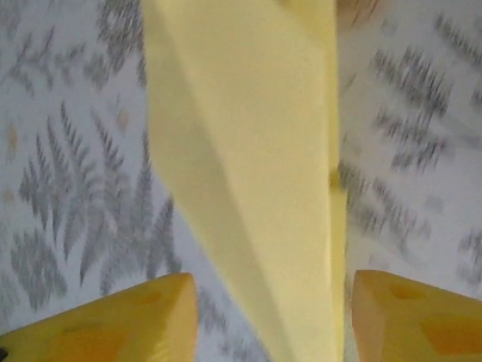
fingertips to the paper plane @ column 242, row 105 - 6.8 centimetres
